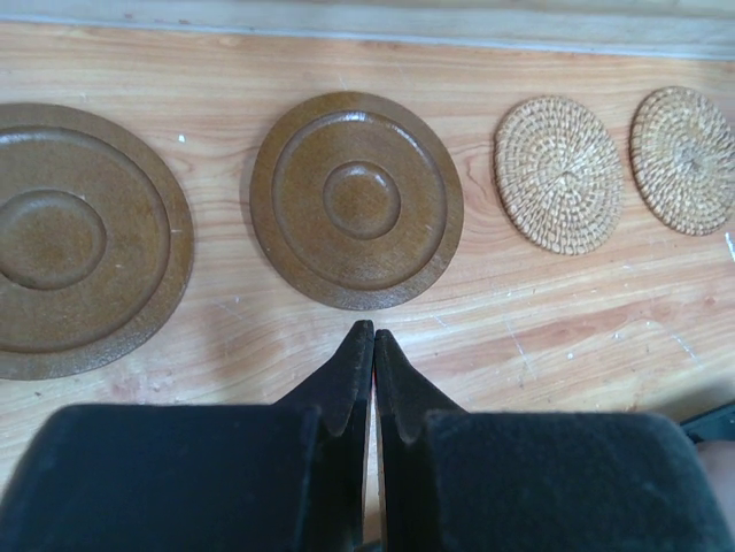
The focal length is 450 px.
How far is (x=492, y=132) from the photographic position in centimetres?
26.4

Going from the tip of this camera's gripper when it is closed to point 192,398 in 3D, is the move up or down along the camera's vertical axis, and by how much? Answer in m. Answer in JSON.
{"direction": "down", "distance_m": 0.034}

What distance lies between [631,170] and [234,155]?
0.255m

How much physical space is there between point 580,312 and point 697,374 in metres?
0.110

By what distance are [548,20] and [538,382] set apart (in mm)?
204

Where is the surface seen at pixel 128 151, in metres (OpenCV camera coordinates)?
(-0.104, -0.054, 0.187)

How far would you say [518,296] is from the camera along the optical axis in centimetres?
26.0

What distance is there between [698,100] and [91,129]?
384 mm

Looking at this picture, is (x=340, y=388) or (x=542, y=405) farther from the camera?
(x=542, y=405)

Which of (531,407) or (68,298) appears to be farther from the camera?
(531,407)

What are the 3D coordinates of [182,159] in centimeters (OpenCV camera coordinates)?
(-8.8, -5.5, 20.4)

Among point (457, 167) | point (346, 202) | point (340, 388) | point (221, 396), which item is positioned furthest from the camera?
point (457, 167)

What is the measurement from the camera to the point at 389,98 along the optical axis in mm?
242

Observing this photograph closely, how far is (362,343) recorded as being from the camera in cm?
12.2

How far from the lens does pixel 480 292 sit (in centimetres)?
25.2

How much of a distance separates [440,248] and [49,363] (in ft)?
0.582

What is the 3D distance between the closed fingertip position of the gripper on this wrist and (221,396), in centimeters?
9.2

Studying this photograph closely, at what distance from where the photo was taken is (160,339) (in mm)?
195

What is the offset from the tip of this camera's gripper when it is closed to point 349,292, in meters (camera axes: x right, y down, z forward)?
(-0.011, -0.012, 0.067)

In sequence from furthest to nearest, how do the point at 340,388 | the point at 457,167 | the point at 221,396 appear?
the point at 457,167 → the point at 221,396 → the point at 340,388

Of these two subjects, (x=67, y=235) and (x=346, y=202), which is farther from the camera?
(x=346, y=202)

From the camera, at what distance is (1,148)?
0.172 m

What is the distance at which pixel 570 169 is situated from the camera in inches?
10.76

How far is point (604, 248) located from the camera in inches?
11.25

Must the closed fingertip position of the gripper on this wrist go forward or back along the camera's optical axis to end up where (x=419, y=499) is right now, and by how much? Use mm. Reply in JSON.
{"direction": "back", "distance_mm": 110}

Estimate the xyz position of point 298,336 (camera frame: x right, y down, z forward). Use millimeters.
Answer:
(-37, 27, 215)
